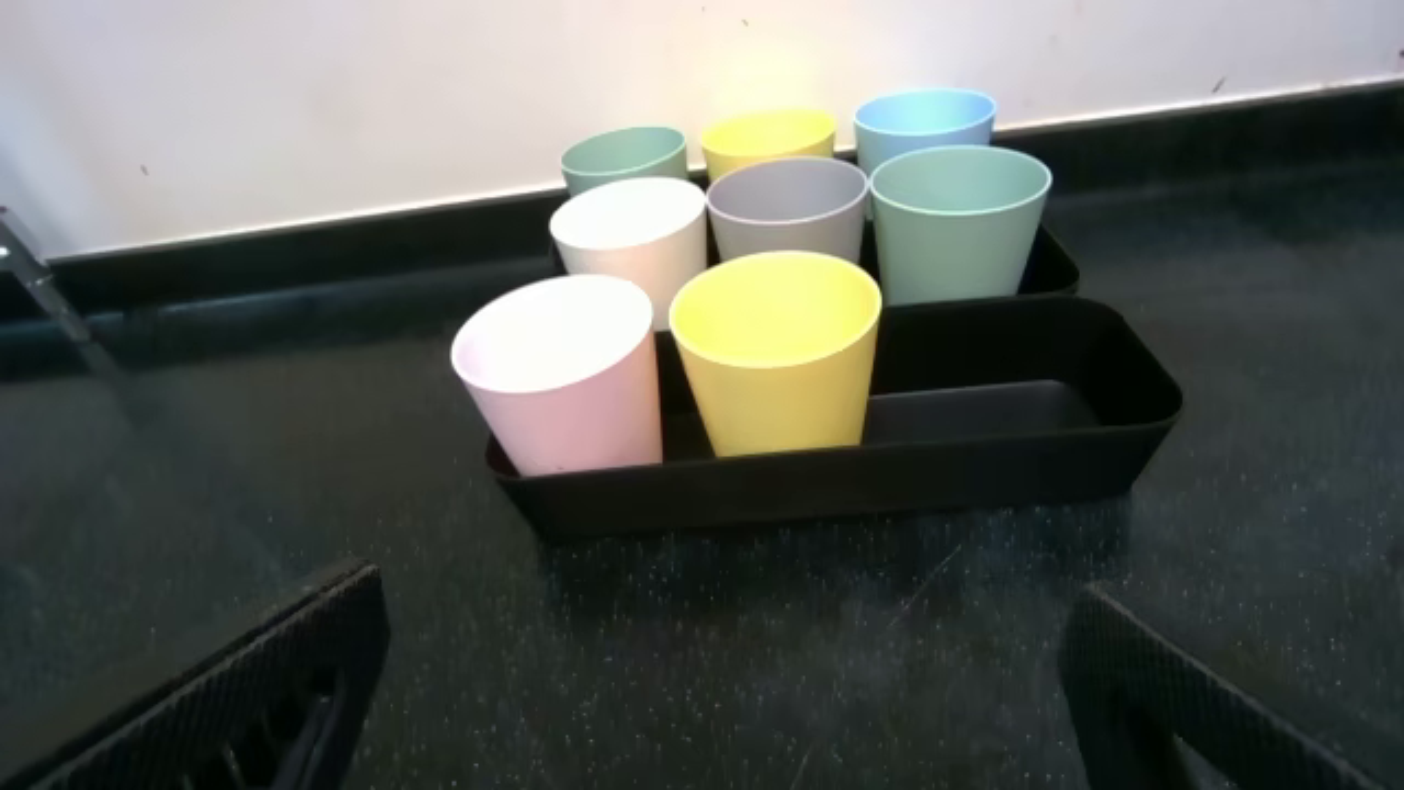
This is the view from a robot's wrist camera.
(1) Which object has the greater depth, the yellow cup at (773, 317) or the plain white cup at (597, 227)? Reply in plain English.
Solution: Probably the plain white cup.
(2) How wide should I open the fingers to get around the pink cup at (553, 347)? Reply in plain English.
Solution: Somewhere near 2.8 inches.
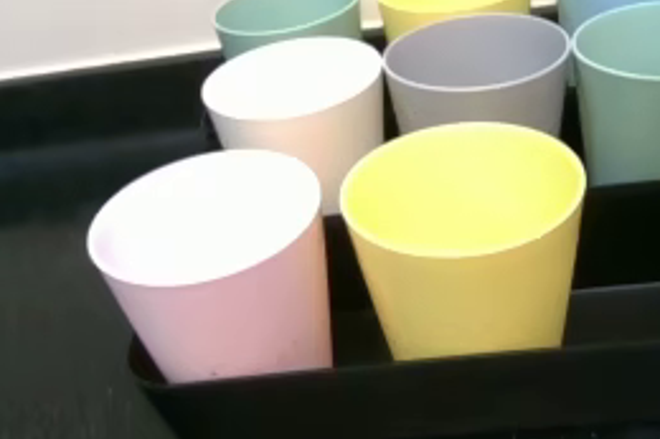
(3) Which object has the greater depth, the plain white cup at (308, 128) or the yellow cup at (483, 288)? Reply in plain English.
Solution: Probably the plain white cup.
